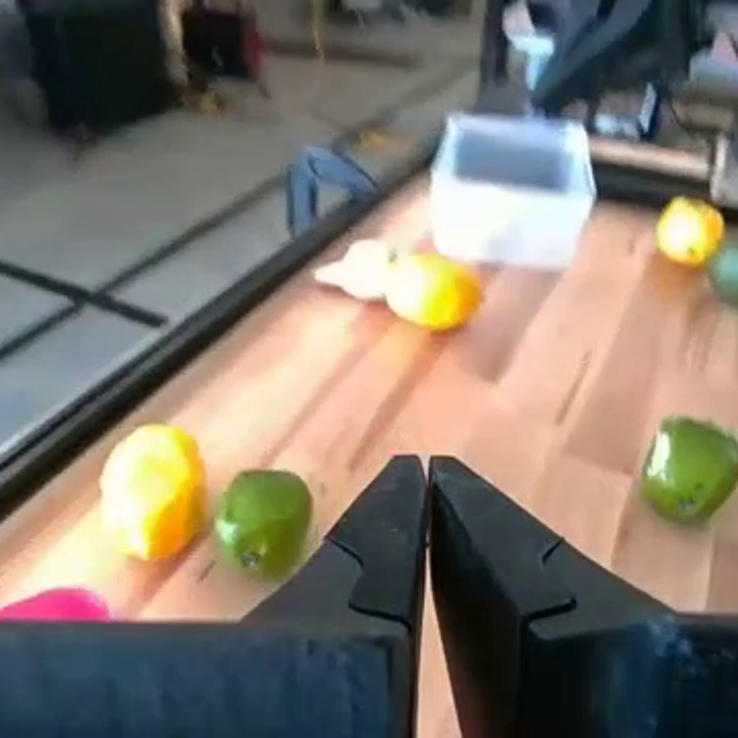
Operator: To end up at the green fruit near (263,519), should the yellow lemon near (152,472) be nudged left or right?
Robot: right
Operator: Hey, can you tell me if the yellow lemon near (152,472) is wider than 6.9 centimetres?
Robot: Nope.
